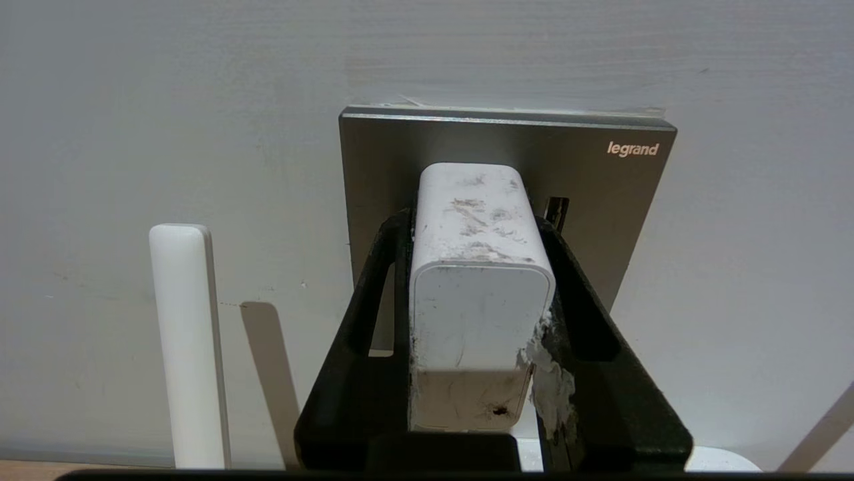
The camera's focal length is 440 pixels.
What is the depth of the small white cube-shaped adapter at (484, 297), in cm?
9.6
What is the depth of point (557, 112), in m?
0.118
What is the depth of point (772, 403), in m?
0.182
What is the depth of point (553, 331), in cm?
9.0
